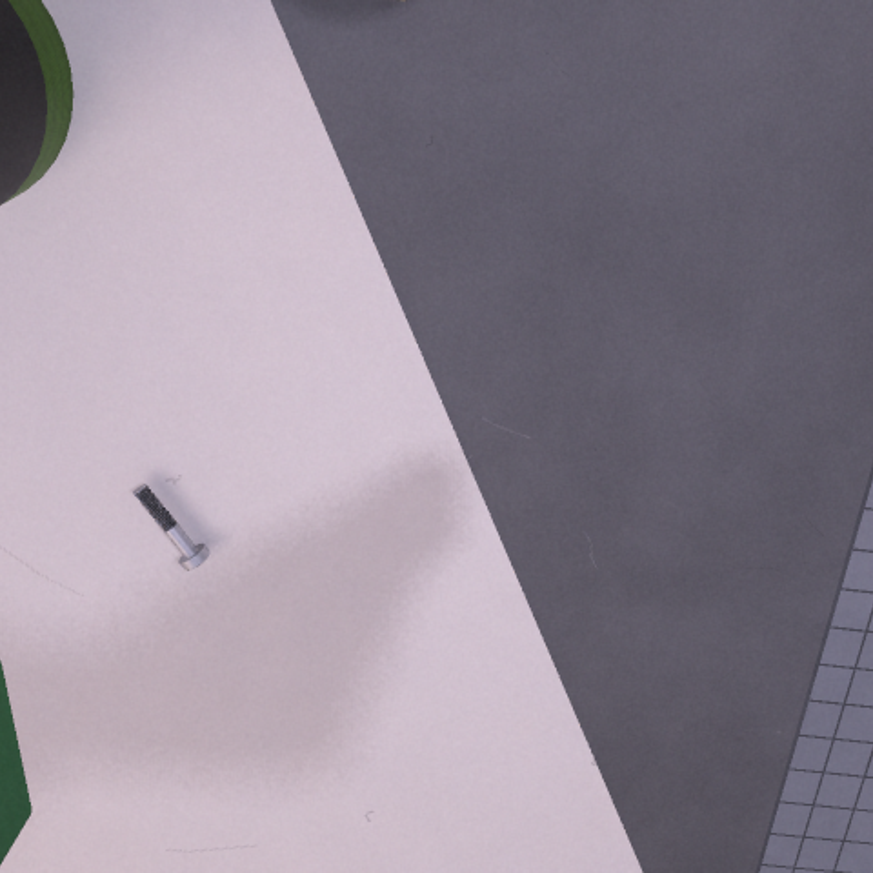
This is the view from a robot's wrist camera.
L/R of the bolt at [173, 530] w.r.t. gripper = Left
gripper advance to level with the bolt at [173, 530] = 17.2 cm
the surface at [39, 333] L/R of the jaws = Left
TCP to the surface at [513, 697] along tool axis = 18.0 cm
